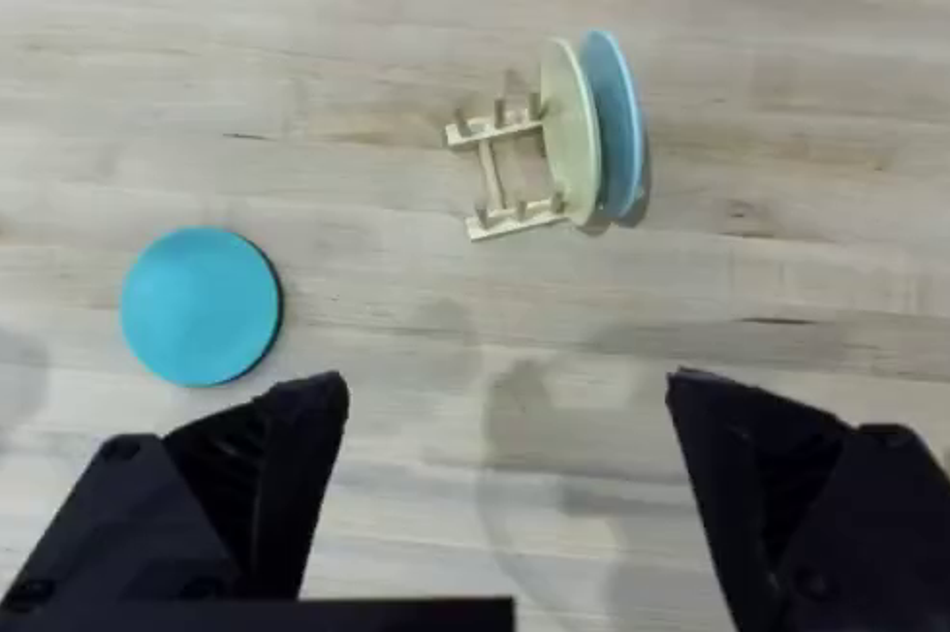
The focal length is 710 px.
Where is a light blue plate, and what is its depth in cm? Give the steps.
Pixel: (198, 301)
Edges: (121, 306), (280, 306)
Size in pixels = 280 - 121 = 159 px
Actual size: about 11.7 cm
Distance = focal length * actual size / size in pixels = 710 * 11.7 / 159 = 52.2 cm
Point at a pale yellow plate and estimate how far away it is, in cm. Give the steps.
Pixel: (578, 167)
Edges: (561, 38), (580, 224)
Size in pixels = sqrt((580 - 561)^2 + (224 - 38)^2) = 187 px
Actual size: about 10.9 cm
Distance = focal length * actual size / size in pixels = 710 * 10.9 / 187 = 41.4 cm
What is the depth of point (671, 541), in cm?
49.6
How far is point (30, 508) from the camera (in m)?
0.516
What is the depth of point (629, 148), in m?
0.402
